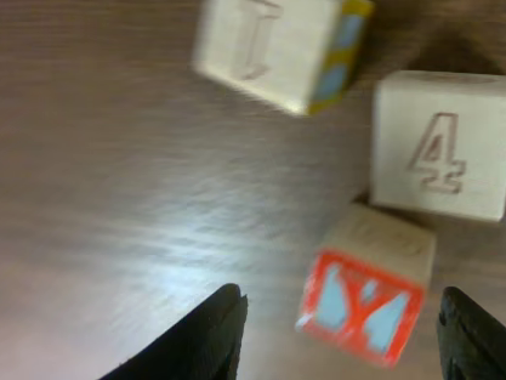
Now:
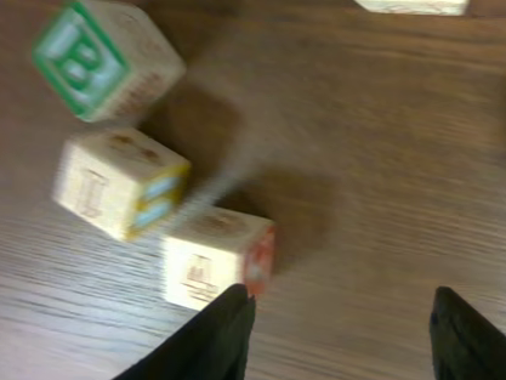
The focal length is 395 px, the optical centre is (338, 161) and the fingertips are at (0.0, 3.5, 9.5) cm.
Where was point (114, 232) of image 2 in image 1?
[292, 101]
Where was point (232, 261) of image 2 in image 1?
[502, 112]
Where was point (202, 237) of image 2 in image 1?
[435, 84]
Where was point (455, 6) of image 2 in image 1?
out of view
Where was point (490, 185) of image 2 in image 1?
out of view
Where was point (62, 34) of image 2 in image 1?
out of view
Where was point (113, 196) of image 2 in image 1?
[291, 34]
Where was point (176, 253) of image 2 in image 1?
[397, 113]
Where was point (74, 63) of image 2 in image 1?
out of view
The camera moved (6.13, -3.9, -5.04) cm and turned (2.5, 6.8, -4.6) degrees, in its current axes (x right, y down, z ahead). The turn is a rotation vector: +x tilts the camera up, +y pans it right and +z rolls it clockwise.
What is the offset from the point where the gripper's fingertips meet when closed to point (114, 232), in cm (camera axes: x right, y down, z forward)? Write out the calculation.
In image 1: (292, 101)
Lens distortion: small
Corrected for the turn = (292, 101) rotated by (-2.5, -6.8, 4.6) degrees = (248, 112)
Shift in x = 248 - 114 = 134 px
Pixels from centre = 248 - 338 = -90 px
Depth = (focal length * move right - pixels from centre * move ahead) / shift = (395 * 6.13 - (-90) * (-5.04)) / 134 = (2421.35 - 453.6) / 134 = 1967.75 / 134 = 14.7 cm
Right of the camera = (x - centre x) * depth / focal length = (114 - 338) * 14.7 / 395 = -8.3 cm
Down from the camera = (y - centre y) * depth / focal length = (232 - 161) * 14.7 / 395 = 2.6 cm
Offset = (right, down, depth) - fingertips = (-8.3, 2.6, 14.7) - (0.0, 3.5, 9.5) = (-8.3, -0.9, 5.2) cm
Between the fingers? no
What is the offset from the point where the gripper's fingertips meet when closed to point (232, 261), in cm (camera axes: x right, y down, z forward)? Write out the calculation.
In image 1: (502, 112)
Lens distortion: small
Corrected for the turn = (502, 112) rotated by (-2.5, -6.8, 4.6) degrees = (451, 142)
Shift in x = 451 - 232 = 219 px
Pixels from centre = 451 - 338 = 113 px
Depth = (focal length * move right - pixels from centre * move ahead) / shift = (395 * 6.13 - 113 * (-5.04)) / 219 = (2421.35 - (-569.52)) / 219 = 2990.87 / 219 = 13.7 cm
Right of the camera = (x - centre x) * depth / focal length = (232 - 338) * 13.7 / 395 = -3.7 cm
Down from the camera = (y - centre y) * depth / focal length = (261 - 161) * 13.7 / 395 = 3.5 cm
Offset = (right, down, depth) - fingertips = (-3.7, 3.5, 13.7) - (0.0, 3.5, 9.5) = (-3.7, 0.0, 4.2) cm
Between the fingers? no
